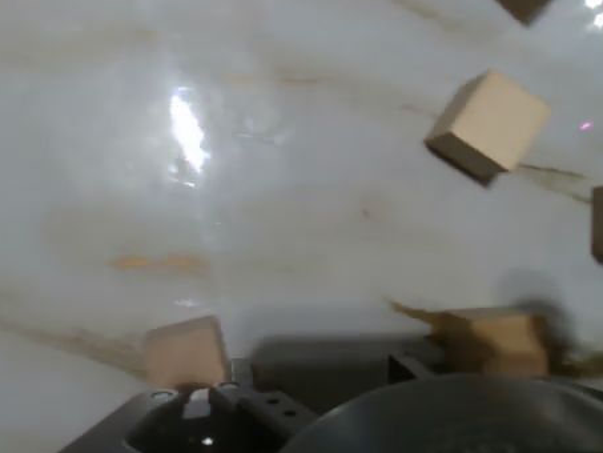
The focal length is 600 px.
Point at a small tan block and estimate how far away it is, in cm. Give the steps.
Pixel: (490, 125)
Opposite edges: (460, 168), (517, 84)
Size in pixels = sqrt((517 - 460)**2 + (168 - 84)**2) = 102 px
Actual size ~ 4.0 cm
Depth = focal length * actual size / size in pixels = 600 * 4.0 / 102 = 23.5 cm
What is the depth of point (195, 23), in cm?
26.6
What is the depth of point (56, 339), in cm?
26.5
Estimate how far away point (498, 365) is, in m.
0.233
